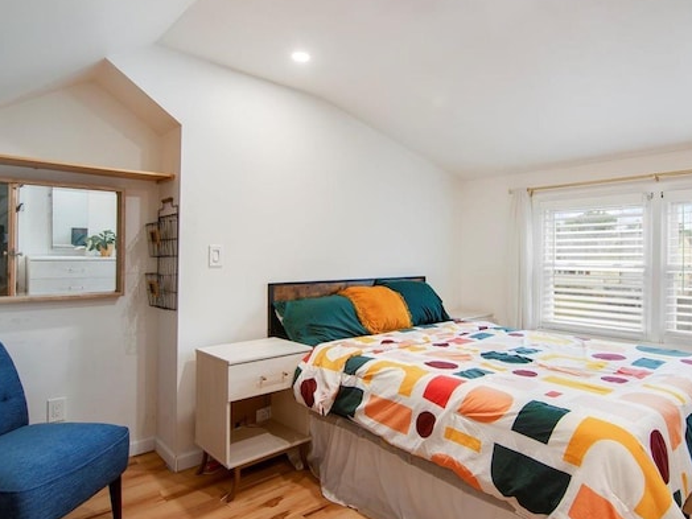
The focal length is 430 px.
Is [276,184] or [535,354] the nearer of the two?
[535,354]

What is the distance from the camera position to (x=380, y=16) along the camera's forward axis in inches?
87.0

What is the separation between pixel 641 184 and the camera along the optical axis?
3252mm

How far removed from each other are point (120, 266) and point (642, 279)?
3.66 metres

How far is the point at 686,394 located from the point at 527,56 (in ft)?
6.08

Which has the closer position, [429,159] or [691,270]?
[691,270]

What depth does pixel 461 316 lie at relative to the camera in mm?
3834

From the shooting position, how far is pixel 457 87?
282 centimetres

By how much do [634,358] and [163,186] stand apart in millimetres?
2848

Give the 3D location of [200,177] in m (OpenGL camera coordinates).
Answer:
(-0.87, 0.49, -2.63)

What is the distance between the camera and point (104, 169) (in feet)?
7.86

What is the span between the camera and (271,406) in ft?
9.39

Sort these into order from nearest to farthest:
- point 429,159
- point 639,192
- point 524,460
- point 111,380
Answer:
point 524,460, point 111,380, point 639,192, point 429,159

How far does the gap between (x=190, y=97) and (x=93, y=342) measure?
1.54 metres

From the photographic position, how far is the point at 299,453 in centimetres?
259

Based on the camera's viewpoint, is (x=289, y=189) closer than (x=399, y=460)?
No

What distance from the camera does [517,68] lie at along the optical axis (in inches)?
99.4

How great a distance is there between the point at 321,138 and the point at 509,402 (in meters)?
2.31

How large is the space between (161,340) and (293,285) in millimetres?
894

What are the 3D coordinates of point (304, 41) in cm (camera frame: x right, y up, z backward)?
(-23, 122, -246)

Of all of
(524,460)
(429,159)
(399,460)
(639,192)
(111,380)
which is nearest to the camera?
(524,460)

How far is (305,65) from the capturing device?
8.93ft

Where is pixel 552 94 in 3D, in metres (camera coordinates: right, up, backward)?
(1.31, 1.04, -2.72)
